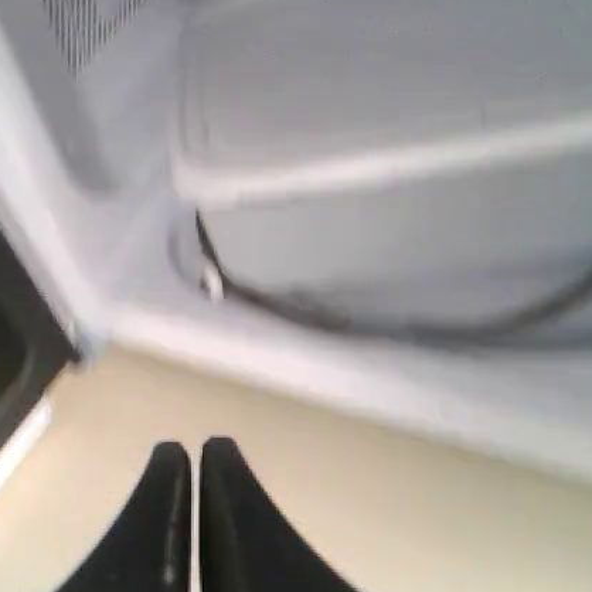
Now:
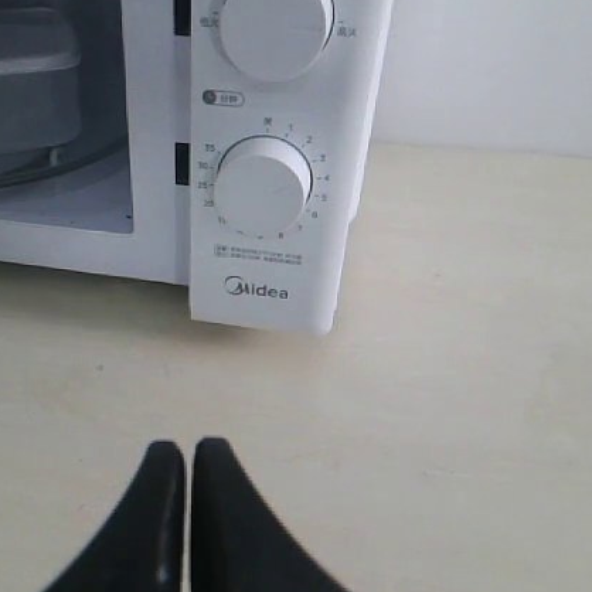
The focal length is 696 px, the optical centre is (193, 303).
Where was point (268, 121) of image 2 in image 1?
out of view
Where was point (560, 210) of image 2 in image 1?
out of view
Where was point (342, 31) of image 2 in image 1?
out of view
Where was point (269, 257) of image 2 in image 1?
out of view
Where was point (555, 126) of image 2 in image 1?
out of view
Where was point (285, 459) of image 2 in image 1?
out of view
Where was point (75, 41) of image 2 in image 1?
out of view
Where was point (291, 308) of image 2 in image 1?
out of view
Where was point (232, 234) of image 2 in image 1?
out of view
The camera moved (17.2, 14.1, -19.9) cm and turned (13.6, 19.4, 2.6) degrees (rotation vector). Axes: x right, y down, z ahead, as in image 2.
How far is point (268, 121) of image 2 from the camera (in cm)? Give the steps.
Same point in image 1: out of view, so can't triangulate
Estimated depth ≈ 32.3 cm
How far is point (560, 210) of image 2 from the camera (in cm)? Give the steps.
Same point in image 1: out of view, so can't triangulate
Estimated depth ≈ 55.2 cm
